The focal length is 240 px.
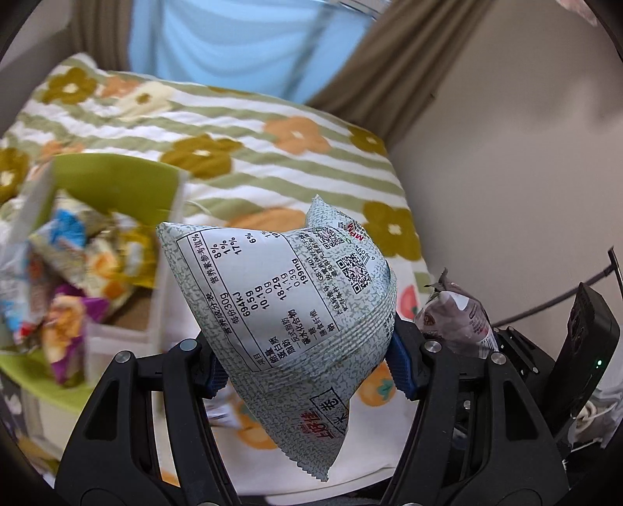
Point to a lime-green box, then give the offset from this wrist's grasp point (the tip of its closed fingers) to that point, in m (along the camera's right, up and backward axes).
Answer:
(117, 183), offset (-0.294, 0.120, -0.139)

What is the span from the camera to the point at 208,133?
0.769 meters

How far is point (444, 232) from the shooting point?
2.959 feet

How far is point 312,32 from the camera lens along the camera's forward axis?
0.940 metres

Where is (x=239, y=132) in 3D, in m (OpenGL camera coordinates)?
(-0.271, 0.408, -0.823)

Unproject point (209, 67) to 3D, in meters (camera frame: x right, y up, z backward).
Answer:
(-0.584, 0.992, -1.030)

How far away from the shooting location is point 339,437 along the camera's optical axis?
75 mm

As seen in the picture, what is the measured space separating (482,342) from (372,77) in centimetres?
130.7

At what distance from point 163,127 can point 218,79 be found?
66.6 centimetres

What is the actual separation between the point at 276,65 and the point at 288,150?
27.63 inches

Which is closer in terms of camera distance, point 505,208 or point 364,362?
point 364,362

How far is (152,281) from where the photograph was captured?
10.63 inches

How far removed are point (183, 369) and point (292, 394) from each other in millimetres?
37

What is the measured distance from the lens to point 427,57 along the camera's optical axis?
2.810 ft

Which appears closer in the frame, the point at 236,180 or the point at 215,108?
the point at 236,180

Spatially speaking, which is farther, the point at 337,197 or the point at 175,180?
the point at 337,197

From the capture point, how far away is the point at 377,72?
1004mm

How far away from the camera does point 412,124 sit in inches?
45.37
